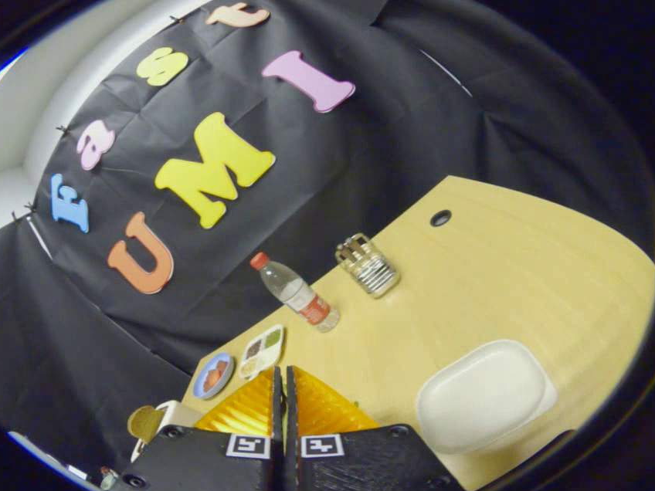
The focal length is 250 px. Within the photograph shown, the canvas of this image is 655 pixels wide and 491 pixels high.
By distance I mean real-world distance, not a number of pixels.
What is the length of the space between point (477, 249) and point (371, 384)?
31.0 cm

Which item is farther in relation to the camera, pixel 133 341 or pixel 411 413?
pixel 133 341

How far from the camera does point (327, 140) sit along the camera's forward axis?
0.712m

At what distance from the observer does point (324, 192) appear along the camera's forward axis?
772mm

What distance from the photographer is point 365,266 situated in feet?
1.533

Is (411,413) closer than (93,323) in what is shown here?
Yes

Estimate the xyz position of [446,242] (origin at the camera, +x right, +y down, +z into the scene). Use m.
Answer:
(0.246, -0.009, 0.470)

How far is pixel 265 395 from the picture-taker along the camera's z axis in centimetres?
9.6

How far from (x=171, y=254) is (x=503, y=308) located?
3.160 feet

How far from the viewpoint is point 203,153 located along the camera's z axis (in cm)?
69.8

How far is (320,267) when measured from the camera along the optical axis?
85.0 centimetres

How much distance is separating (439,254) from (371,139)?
0.487 meters

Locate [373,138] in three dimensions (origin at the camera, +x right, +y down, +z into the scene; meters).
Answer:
(0.157, -0.392, 0.721)

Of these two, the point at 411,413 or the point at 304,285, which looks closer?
the point at 411,413

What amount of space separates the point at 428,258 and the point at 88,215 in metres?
1.237

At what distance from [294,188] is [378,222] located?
11.84 inches

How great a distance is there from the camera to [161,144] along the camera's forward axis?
2.160 feet

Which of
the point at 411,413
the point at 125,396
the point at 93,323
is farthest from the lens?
the point at 93,323

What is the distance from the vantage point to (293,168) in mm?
742

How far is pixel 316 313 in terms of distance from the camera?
47.5 centimetres

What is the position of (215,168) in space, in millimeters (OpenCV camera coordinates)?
(-356, -296, 722)

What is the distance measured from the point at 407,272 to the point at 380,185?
0.406m

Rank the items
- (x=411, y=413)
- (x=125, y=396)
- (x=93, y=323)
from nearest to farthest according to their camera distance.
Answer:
(x=411, y=413), (x=125, y=396), (x=93, y=323)
